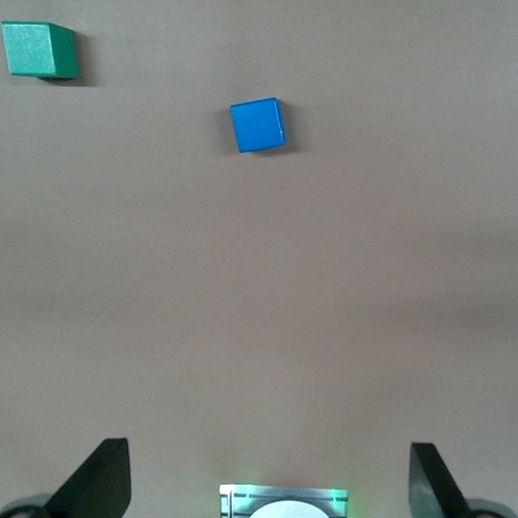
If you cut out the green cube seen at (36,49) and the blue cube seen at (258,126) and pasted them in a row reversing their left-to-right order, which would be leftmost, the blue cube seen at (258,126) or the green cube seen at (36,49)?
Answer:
the blue cube
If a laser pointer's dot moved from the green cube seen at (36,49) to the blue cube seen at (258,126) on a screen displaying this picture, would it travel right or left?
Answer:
right
